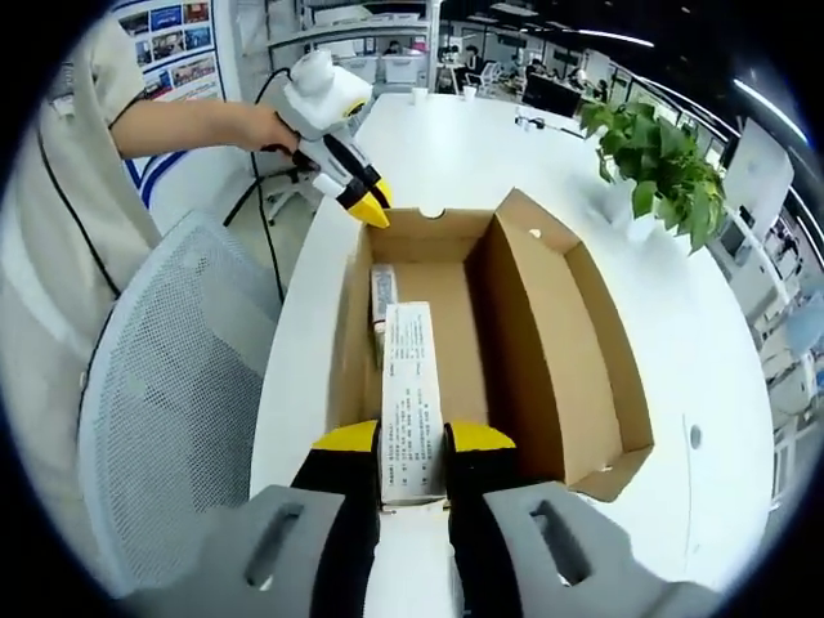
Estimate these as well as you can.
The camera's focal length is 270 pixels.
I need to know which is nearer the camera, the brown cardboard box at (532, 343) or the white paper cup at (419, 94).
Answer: The brown cardboard box is closer to the camera.
